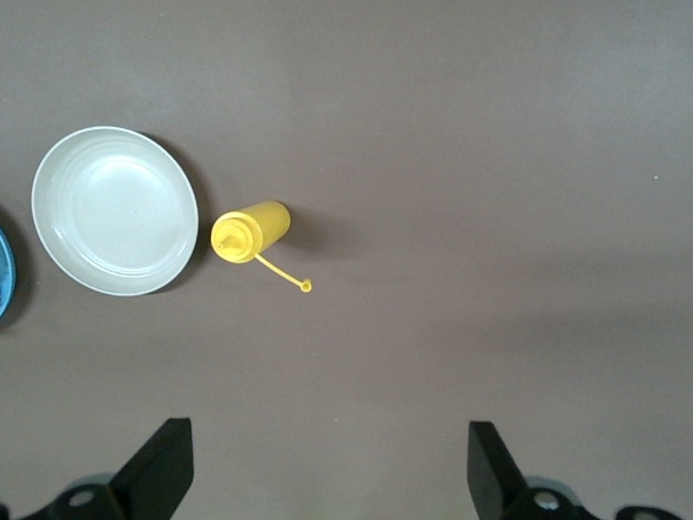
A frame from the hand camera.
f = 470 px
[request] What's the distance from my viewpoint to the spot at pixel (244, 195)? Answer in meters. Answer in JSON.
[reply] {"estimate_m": 0.564}
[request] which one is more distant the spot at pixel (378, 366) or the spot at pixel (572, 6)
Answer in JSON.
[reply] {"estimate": "spot at pixel (378, 366)"}
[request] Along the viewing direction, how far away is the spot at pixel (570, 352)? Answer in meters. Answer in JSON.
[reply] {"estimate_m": 0.574}
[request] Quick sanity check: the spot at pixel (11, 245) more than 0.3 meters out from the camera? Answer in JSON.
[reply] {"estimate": true}
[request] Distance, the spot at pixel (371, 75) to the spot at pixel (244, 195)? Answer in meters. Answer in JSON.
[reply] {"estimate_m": 0.201}
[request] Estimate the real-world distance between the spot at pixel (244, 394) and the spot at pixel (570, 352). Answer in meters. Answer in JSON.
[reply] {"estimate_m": 0.419}
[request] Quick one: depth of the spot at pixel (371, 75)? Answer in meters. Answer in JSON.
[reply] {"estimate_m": 0.522}
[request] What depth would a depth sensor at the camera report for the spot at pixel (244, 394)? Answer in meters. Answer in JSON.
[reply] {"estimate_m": 0.624}
